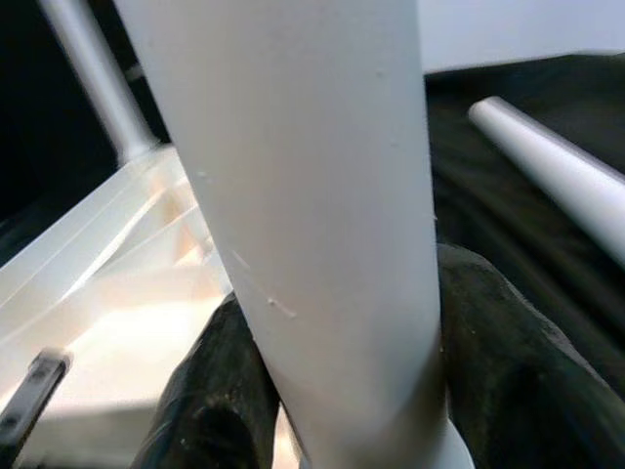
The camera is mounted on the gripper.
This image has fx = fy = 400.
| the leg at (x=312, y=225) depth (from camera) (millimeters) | 53 |
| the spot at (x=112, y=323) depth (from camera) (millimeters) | 291 |
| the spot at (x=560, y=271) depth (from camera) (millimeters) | 246 |
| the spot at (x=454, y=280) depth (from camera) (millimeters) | 69 |
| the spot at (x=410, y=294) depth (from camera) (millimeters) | 59 |
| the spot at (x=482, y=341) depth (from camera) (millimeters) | 60 |
